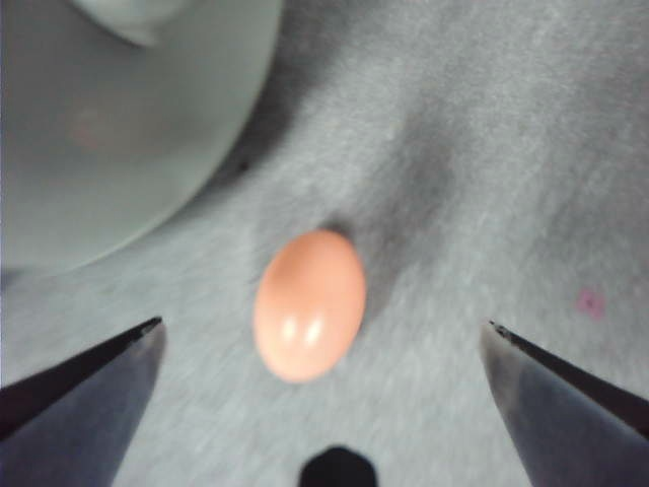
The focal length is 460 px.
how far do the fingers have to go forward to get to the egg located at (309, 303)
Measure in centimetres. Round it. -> 3 centimetres.
